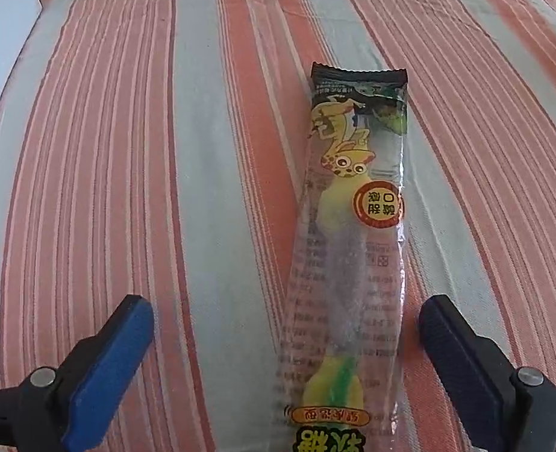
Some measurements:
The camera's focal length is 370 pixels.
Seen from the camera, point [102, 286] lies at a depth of 123 millimetres.
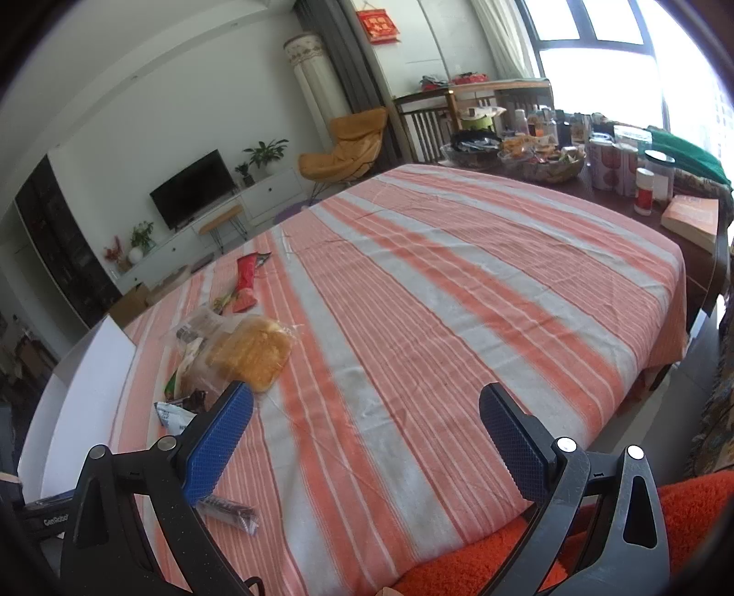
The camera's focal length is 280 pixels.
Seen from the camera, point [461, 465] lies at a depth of 152 millimetres.
